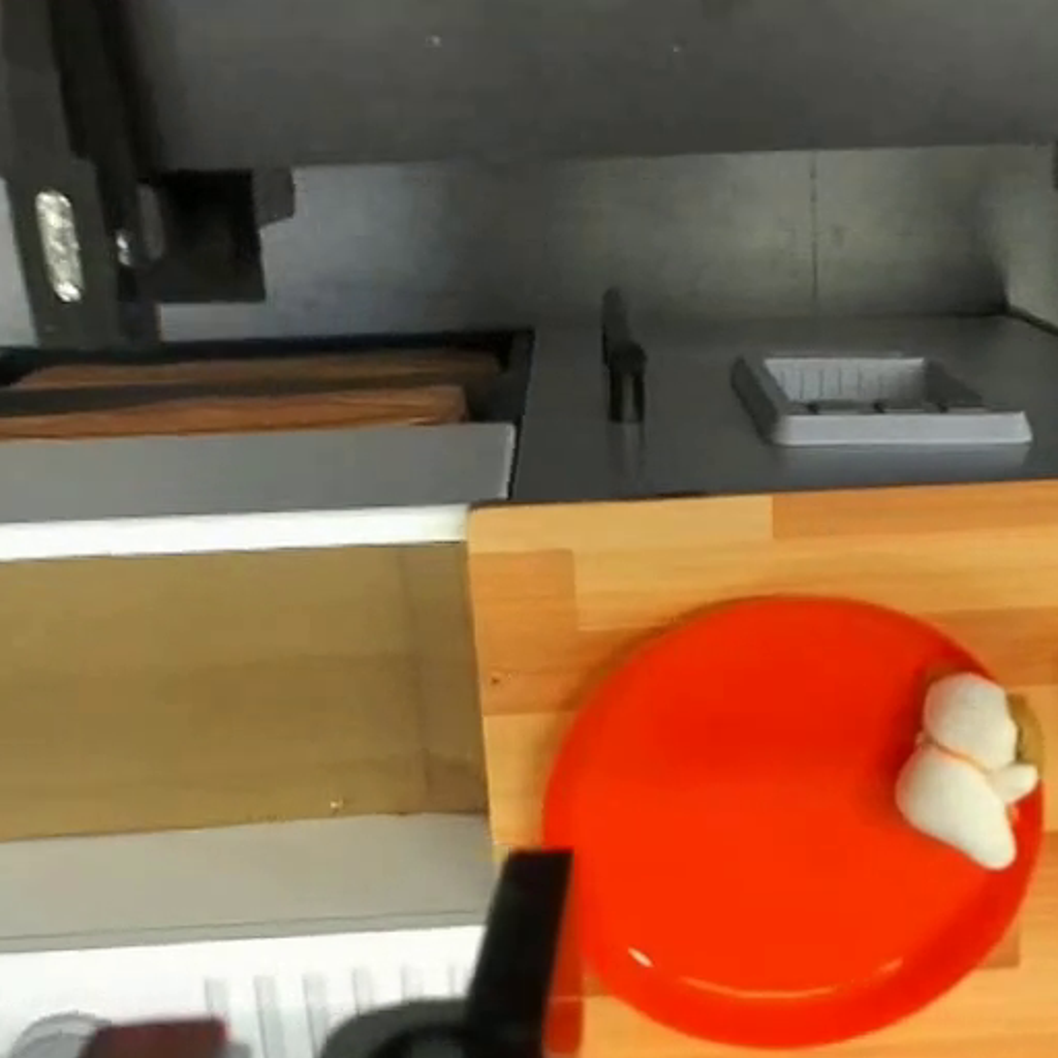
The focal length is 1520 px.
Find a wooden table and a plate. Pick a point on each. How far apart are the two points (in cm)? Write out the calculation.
Wooden table: at (639, 552), depth ≈ 53.2 cm
Plate: at (740, 813), depth ≈ 56.5 cm
Gap in the image plane ≈ 10.0 cm
Depth gap = 56.5 - 53.2 = 3.3 cm
Total distance = √(gap in the image plane² + depth gap²) = √(10.0² + 3.3²) = 10.5 cm
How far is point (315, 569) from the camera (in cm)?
61.7
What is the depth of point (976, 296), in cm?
106.1
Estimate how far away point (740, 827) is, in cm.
56.8
